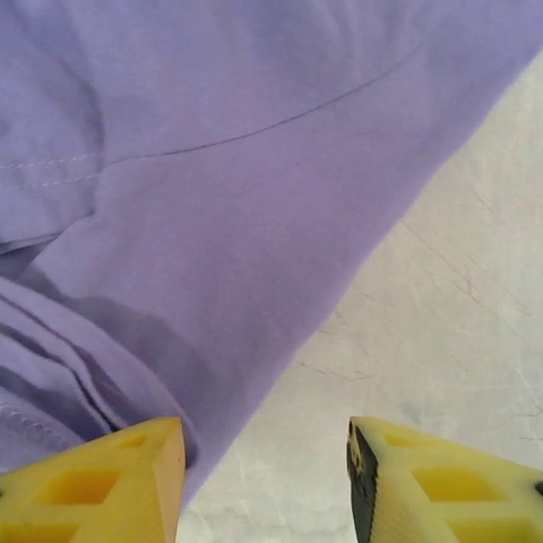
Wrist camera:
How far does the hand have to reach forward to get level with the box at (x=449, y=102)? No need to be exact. I don't see any box in this image.
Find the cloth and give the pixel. (x=184, y=170)
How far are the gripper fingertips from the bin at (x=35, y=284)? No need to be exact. I'd need a view that shows the bin, and this one doesn't.
